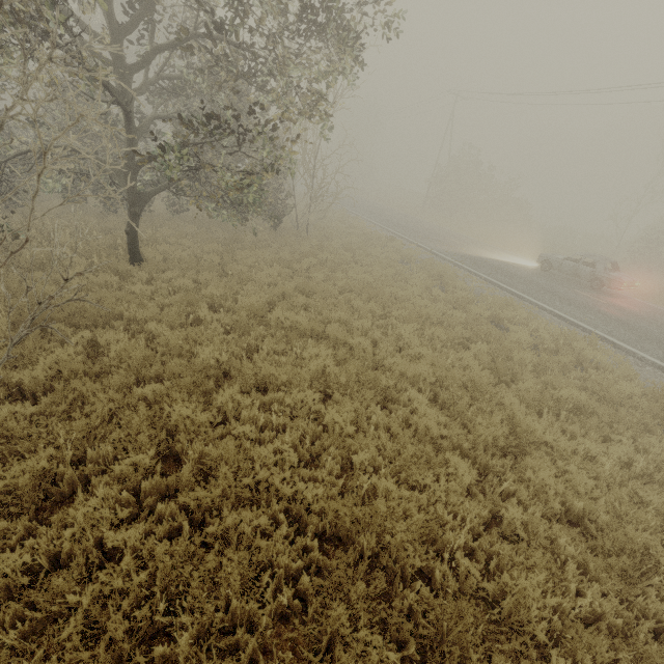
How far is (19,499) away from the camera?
3.64 m

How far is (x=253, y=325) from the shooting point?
7.82 m

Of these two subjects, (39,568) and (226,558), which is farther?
(39,568)

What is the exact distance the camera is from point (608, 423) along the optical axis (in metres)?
6.51

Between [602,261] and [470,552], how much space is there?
17.1m

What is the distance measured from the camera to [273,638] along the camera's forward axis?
3.17 m

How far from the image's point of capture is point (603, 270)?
15.6m

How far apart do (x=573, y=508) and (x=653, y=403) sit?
4530 mm

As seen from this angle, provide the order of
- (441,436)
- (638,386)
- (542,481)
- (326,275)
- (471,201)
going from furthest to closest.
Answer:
(471,201)
(326,275)
(638,386)
(441,436)
(542,481)

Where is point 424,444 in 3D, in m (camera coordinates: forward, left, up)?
(5.38, -1.51, -1.83)

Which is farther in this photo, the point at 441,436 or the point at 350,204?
the point at 350,204

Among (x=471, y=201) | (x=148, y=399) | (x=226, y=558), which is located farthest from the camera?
(x=471, y=201)

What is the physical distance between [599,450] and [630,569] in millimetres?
2549

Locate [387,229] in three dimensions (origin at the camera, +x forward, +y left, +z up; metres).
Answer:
(23.83, -3.98, 7.33)

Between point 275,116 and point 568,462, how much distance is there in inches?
368

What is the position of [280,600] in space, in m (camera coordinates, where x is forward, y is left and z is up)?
(3.26, 0.50, -2.63)

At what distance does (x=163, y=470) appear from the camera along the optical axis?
4562 mm

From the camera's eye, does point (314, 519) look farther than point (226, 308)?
No

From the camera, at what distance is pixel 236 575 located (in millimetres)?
3047

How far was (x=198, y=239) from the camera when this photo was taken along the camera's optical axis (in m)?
14.0

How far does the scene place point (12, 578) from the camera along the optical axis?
3.25m

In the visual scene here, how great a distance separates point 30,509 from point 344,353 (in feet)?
18.0
